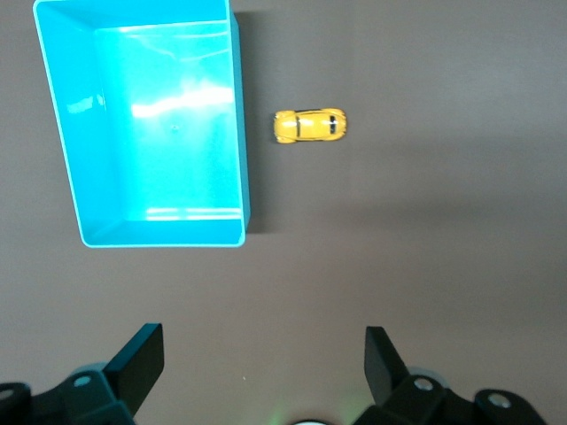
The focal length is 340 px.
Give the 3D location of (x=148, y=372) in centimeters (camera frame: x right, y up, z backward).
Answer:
(-5.5, -6.2, -13.5)

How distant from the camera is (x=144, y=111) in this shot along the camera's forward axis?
535 mm

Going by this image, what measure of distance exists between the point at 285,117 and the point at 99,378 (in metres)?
0.43

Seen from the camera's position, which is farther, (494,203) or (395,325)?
(395,325)

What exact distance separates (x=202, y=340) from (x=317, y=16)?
58.4 cm

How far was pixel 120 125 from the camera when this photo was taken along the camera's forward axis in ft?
1.78

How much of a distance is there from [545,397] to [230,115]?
2.504 feet

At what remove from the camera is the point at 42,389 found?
2.345ft

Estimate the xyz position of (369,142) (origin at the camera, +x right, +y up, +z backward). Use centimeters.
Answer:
(12.8, 11.4, -52.6)

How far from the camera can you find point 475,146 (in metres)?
0.52

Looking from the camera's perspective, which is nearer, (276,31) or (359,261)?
(276,31)

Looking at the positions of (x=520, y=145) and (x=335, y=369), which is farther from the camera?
(x=335, y=369)

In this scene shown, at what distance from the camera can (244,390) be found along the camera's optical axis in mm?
681

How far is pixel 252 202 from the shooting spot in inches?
22.30

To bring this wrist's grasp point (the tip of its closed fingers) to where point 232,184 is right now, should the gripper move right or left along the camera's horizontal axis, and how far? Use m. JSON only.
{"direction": "left", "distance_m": 0.077}

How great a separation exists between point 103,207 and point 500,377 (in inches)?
29.92

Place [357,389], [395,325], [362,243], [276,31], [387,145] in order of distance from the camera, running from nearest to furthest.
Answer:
[276,31] < [387,145] < [362,243] < [395,325] < [357,389]

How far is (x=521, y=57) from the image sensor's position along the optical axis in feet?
1.57

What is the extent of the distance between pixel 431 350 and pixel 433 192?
0.30m

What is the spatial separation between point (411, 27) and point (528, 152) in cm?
25.8

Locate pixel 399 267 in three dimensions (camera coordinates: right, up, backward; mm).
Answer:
(192, -88, -583)

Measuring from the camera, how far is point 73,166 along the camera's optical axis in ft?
1.53

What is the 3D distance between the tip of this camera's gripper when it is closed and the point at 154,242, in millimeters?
391

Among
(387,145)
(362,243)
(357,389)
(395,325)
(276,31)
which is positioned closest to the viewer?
(276,31)

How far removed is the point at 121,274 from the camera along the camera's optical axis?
622 mm

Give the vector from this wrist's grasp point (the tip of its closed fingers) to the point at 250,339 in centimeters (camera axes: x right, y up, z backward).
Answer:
(-5.7, -17.0, -48.1)

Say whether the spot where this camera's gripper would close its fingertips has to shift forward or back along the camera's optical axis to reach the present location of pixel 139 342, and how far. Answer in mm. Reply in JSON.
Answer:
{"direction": "back", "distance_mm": 35}
